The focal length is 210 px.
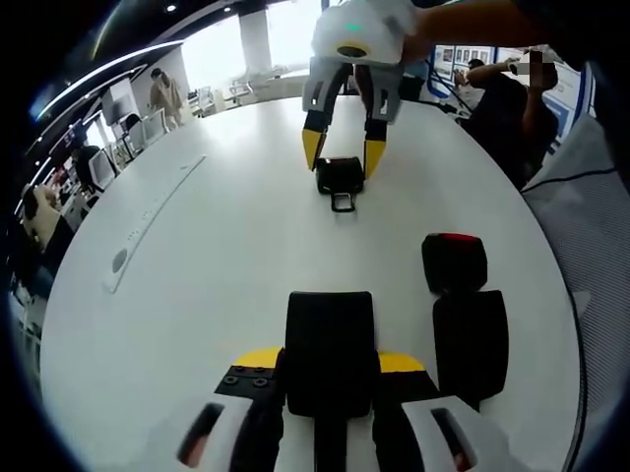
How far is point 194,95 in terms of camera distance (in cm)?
233.0

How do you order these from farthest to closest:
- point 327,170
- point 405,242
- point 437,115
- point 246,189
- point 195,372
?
point 437,115, point 246,189, point 327,170, point 405,242, point 195,372

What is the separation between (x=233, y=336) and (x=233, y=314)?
18 millimetres

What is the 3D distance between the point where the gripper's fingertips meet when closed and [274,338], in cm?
4.0

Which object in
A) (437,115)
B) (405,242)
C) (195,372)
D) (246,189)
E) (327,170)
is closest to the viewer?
(195,372)

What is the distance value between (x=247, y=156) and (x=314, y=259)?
0.756ft

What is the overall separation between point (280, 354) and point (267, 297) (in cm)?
6.2

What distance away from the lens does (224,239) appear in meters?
0.185

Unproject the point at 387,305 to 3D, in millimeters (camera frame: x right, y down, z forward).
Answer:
(44, 39, 139)

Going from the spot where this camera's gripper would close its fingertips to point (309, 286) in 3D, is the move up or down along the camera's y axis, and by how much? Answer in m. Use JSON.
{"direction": "up", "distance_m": 0.031}

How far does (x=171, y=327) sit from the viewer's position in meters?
0.131

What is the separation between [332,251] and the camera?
0.170 m

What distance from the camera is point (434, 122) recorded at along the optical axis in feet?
1.243

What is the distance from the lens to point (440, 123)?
1.240ft

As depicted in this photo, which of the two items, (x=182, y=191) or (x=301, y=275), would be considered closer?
(x=301, y=275)

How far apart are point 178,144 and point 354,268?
2.035ft

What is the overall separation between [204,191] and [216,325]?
0.195m

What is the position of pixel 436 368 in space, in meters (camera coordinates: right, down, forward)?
(0.074, 0.078, 0.106)

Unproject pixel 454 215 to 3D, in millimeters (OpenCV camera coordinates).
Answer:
(137, -36, 188)

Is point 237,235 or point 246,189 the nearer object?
point 237,235

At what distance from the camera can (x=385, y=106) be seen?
0.166 meters

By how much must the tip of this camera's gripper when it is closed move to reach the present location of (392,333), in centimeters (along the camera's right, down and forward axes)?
(4.2, -0.2, 1.1)

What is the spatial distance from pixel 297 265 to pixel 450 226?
151mm

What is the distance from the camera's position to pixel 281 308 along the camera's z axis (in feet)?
0.466

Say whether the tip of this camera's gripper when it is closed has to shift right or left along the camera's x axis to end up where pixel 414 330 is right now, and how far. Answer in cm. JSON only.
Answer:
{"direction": "right", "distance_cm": 5.8}

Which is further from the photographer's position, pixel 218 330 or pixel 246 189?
pixel 246 189

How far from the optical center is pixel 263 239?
0.182 m
